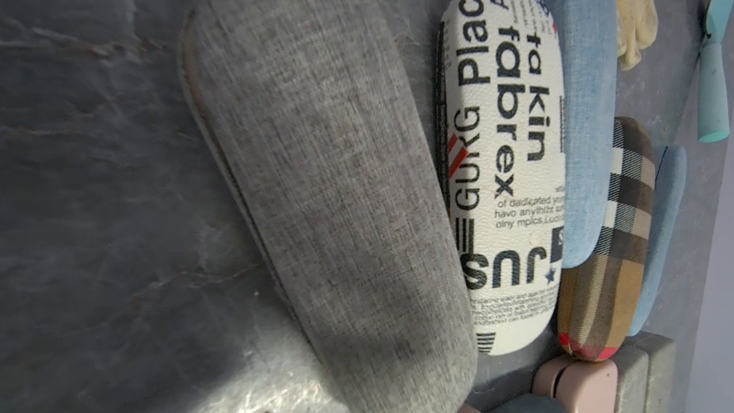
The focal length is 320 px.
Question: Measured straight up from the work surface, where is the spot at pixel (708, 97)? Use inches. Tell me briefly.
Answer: Its height is 0.7 inches.

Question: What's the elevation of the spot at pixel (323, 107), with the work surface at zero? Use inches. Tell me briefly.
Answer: Its height is 1.4 inches.

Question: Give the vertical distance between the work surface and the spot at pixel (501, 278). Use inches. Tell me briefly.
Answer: It's 1.2 inches up.

